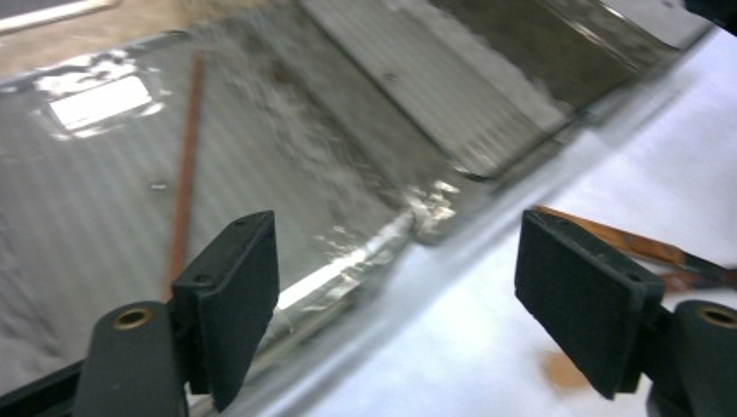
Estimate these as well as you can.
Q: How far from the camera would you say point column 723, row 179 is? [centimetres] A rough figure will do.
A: approximately 30 centimetres
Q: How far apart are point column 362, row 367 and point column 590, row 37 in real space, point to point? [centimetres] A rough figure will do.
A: approximately 24 centimetres
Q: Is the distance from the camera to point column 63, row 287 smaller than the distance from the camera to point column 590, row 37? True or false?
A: true
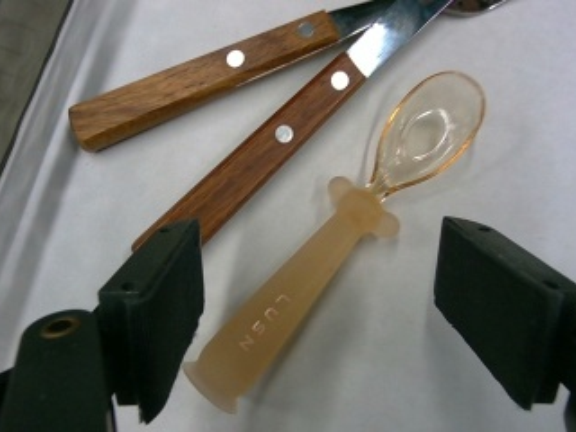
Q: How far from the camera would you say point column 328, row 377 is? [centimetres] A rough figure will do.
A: approximately 13 centimetres
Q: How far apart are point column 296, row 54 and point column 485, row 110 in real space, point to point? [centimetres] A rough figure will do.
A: approximately 7 centimetres
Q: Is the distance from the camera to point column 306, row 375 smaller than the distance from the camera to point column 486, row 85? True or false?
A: true
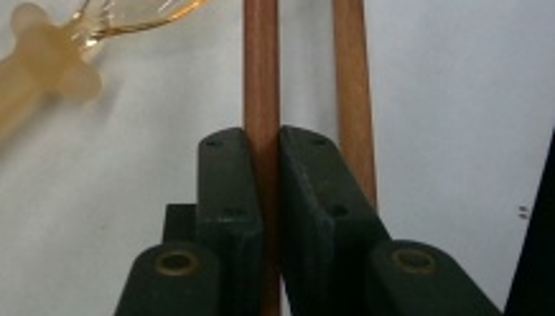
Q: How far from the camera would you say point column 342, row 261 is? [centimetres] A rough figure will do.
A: approximately 8 centimetres
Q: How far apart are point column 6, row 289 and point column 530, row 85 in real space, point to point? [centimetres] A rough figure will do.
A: approximately 14 centimetres
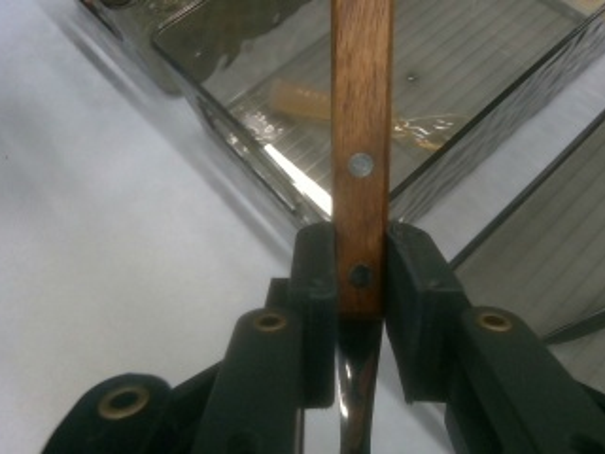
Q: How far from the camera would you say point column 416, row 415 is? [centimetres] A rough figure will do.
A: approximately 20 centimetres
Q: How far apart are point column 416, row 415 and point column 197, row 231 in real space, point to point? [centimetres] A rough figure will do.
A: approximately 16 centimetres
